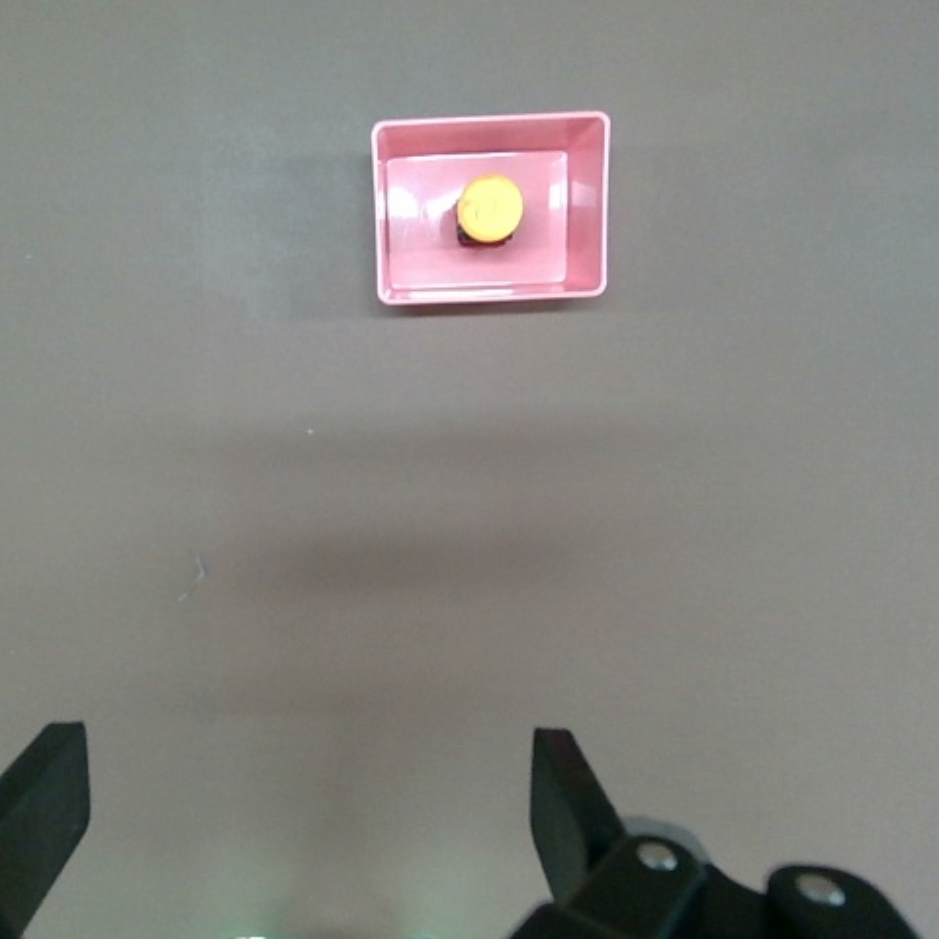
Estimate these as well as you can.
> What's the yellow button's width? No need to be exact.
~40 mm
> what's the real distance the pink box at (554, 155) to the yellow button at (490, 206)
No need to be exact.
~107 mm
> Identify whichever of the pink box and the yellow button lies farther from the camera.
the pink box
